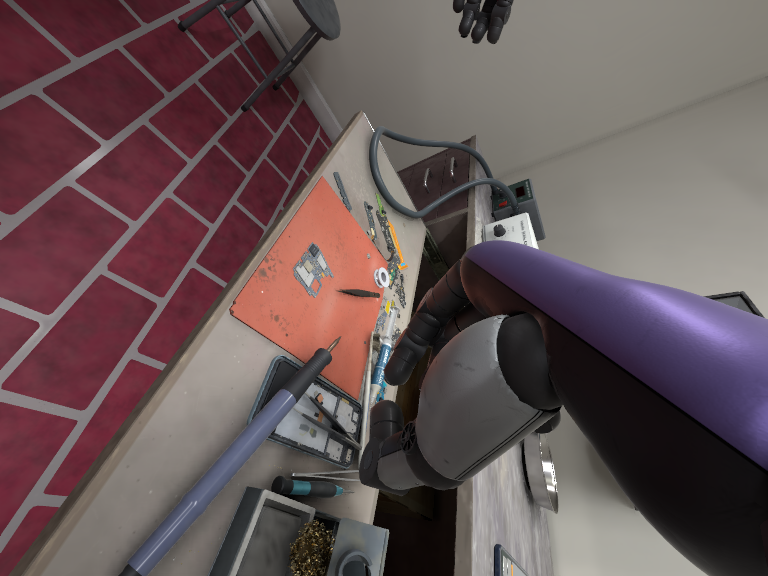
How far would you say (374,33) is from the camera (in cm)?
140.2

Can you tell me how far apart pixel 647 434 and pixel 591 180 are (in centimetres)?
163.6

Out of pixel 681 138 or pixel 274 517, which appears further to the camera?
pixel 681 138

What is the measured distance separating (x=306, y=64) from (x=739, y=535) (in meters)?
1.960

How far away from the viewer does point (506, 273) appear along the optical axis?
149mm

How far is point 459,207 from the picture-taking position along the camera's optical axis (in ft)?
2.616

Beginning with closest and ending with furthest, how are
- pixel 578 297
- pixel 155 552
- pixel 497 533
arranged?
pixel 578 297, pixel 155 552, pixel 497 533

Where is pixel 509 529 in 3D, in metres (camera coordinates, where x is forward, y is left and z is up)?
(0.446, -0.184, -0.354)

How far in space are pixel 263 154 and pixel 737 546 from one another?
1.529 meters

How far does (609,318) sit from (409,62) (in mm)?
1745

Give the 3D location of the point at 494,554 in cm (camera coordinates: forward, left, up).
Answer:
(37.2, -13.5, -32.6)

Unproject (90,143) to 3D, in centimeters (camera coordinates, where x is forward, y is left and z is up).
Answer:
(80.4, 77.6, 38.2)

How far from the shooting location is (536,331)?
0.117 metres

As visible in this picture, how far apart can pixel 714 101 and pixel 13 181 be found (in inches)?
93.88

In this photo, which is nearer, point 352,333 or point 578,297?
point 578,297

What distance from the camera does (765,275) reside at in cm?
79.2

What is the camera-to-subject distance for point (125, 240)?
0.825 metres

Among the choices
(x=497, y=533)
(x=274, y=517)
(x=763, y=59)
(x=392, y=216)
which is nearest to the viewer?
(x=274, y=517)

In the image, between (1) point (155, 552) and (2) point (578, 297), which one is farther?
(1) point (155, 552)

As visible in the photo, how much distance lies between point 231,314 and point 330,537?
24.6 cm

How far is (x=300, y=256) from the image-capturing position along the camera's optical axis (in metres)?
0.382

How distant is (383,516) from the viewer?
0.858m

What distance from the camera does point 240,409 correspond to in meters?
0.278
